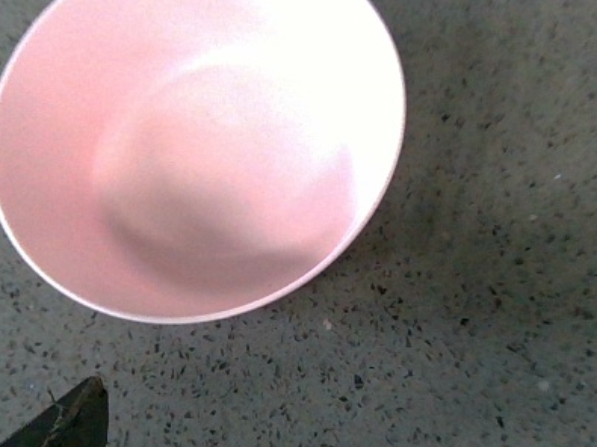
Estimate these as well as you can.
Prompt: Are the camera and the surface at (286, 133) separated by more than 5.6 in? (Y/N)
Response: Y

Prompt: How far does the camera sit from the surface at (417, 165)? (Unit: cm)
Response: about 19.9 cm

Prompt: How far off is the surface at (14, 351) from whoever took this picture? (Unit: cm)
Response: about 19.4 cm

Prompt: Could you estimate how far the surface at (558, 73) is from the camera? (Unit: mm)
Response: about 204 mm

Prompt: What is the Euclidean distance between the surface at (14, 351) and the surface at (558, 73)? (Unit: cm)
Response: about 20.2 cm

